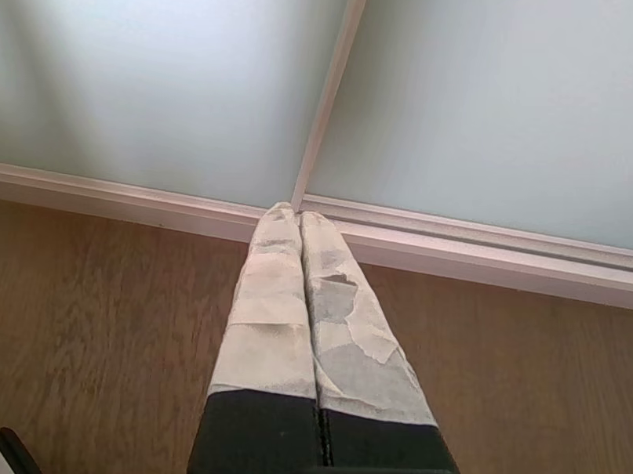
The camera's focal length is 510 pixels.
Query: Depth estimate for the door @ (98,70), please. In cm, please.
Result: 55.3
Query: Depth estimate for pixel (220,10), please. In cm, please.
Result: 48.0
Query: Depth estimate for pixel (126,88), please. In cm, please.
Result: 57.5
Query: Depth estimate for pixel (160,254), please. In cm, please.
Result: 80.9
